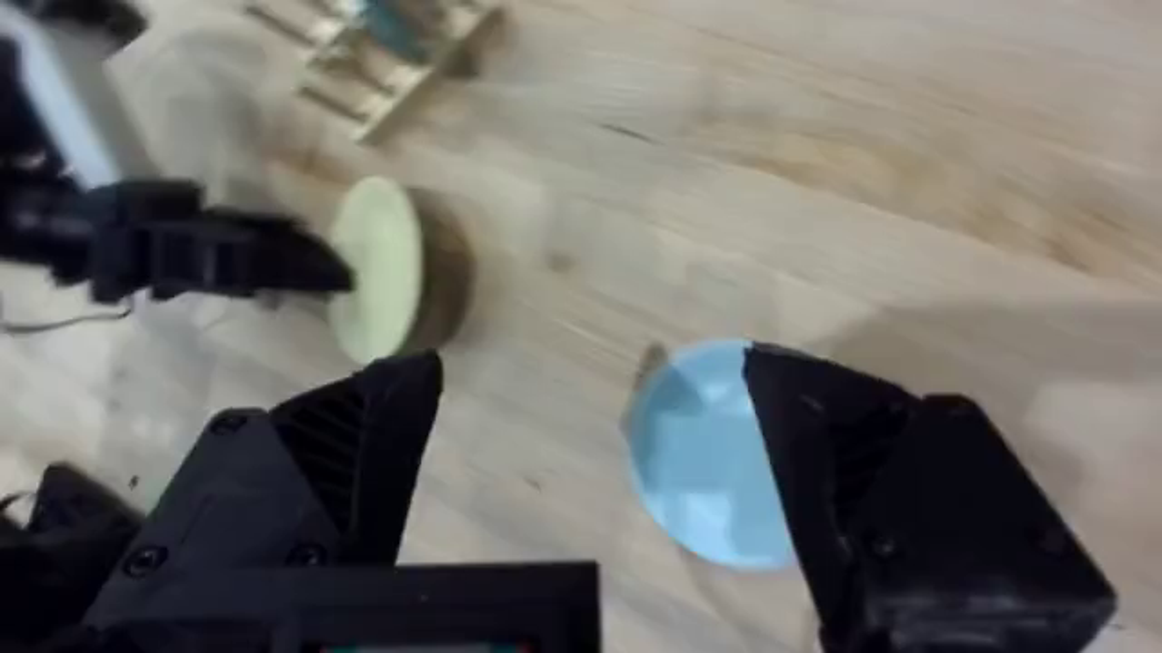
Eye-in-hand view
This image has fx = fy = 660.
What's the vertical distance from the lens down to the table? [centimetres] The lens's height over the table is 35.9 centimeters.
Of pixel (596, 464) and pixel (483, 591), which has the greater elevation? Of pixel (596, 464) and pixel (483, 591), pixel (483, 591) is higher.
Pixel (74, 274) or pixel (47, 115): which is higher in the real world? The one that's higher is pixel (47, 115).
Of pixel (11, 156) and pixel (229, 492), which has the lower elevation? Of pixel (11, 156) and pixel (229, 492), pixel (11, 156) is lower.
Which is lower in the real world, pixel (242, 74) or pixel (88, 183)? Of pixel (242, 74) and pixel (88, 183), pixel (242, 74) is lower.
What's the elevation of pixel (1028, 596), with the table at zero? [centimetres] Measured up from the table, pixel (1028, 596) is at 26.3 centimeters.
